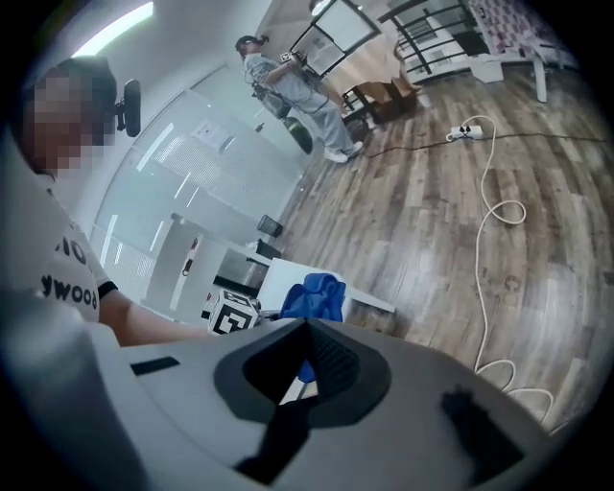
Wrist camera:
more distant of pixel (x=353, y=228) / pixel (x=241, y=140): Pixel (x=241, y=140)
depth margin pixel (x=351, y=251) over pixel (x=386, y=298): 10.6 inches
dist pixel (x=349, y=179) to pixel (x=241, y=140): 66.3 inches
pixel (x=349, y=179) z-depth: 47.1 inches
pixel (x=269, y=135) depth estimate: 74.4 inches
Distance (pixel (x=351, y=251), pixel (x=386, y=298)): 13.8 inches
lens-to-pixel (x=209, y=178) distance: 60.6 inches
